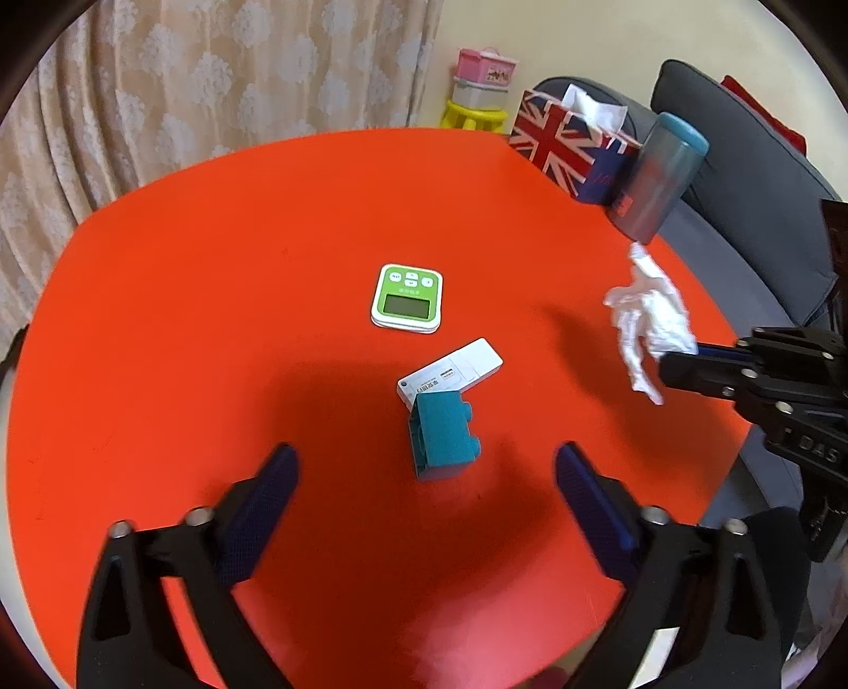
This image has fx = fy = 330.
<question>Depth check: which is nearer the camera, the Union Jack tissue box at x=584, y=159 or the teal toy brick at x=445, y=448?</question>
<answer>The teal toy brick is the nearer one.</answer>
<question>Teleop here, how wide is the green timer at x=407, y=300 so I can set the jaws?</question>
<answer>Around 1.5 inches across.</answer>
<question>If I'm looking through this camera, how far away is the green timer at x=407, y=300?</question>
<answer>Roughly 7.5 inches from the viewpoint.</answer>
